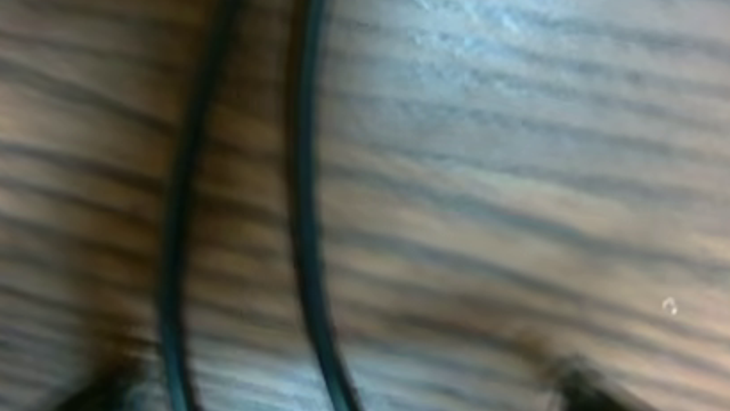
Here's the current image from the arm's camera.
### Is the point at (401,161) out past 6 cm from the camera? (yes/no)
yes

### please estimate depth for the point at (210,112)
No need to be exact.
9 cm

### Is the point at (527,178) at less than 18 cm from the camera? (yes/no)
yes

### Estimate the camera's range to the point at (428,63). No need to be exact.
9 cm

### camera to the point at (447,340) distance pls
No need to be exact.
10 cm

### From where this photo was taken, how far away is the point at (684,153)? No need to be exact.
10 cm

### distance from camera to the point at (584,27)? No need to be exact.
9 cm

